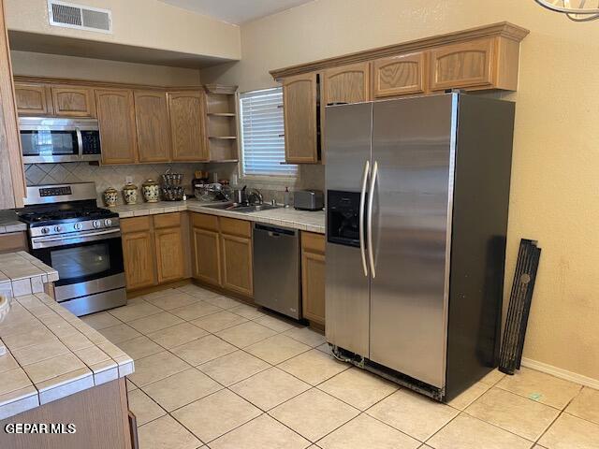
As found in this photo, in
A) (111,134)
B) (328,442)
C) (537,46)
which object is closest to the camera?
(328,442)

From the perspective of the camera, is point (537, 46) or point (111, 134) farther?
point (111, 134)

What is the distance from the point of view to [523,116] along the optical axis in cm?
283

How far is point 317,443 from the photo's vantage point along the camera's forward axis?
2.29 m

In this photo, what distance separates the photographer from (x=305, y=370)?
3031mm

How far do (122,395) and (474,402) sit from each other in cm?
205

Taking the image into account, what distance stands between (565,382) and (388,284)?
50.3 inches

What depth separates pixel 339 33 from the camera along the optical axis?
12.7 ft

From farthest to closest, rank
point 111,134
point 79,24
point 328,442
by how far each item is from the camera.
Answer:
point 111,134, point 79,24, point 328,442

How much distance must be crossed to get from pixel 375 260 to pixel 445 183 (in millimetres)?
647

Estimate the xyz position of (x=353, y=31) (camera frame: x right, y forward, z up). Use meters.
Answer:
(0.45, 3.76, 1.62)

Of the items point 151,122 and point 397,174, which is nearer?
point 397,174

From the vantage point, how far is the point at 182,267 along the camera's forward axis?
15.9ft

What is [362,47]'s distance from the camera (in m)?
3.71

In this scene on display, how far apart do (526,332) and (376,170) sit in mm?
1501

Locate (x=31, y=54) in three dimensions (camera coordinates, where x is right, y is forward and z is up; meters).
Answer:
(-2.53, 4.24, 1.60)

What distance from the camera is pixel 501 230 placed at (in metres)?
2.89

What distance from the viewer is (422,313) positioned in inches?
102

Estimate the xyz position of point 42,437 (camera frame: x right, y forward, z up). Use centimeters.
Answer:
(-72, 126, -60)

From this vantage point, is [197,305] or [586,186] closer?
[586,186]

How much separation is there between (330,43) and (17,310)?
3.21 m

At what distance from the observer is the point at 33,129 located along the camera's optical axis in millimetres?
3928

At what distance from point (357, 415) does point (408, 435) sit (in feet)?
1.01
